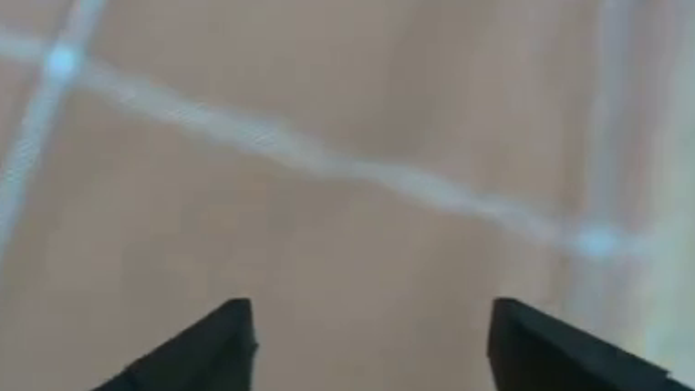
Q: Give me the depth of point column 285, row 68.
A) 0.18 metres B) 0.38 metres
A: A)
Q: Looking at this photo, what's the depth of the cloth at pixel column 258, row 128?
A) 0.18 metres B) 0.09 metres
A: A)
Q: Say the depth of point column 621, row 42.
A) 0.42 metres B) 0.21 metres C) 0.11 metres D) 0.82 metres
A: B)
Q: Say the depth of point column 285, row 278.
A) 0.09 metres B) 0.05 metres C) 0.17 metres D) 0.31 metres
A: C)
Q: What distance is there between the cloth at pixel column 258, row 128 and point column 90, row 338?
A) 0.02 metres B) 0.04 metres C) 0.15 metres D) 0.08 metres
A: D)
Q: Would you say point column 90, row 338 sits under 0.26 metres away from the camera?
A) Yes B) No
A: A)
Q: How far into the scene is point column 440, row 141, counting from the camera?
A) 0.09 metres B) 0.13 metres C) 0.19 metres D) 0.06 metres
A: C)
Q: the depth at point column 110, row 198?
A) 0.16 metres B) 0.30 metres
A: A)
